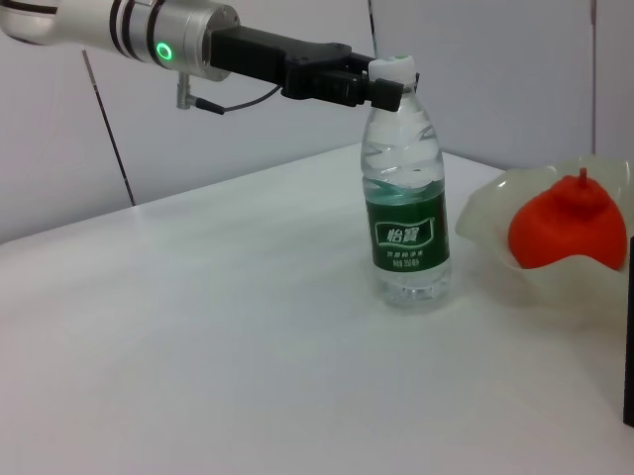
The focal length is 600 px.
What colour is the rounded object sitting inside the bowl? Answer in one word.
Red
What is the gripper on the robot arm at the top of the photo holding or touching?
The top of a plastic water bottle
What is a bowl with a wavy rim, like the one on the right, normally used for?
It is normally used for holding food such as fruit.
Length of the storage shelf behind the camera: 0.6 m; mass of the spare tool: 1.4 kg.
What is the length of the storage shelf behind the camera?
The storage shelf behind the camera is 0.6 m long.
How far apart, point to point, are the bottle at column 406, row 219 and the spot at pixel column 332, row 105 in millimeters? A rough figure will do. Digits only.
525
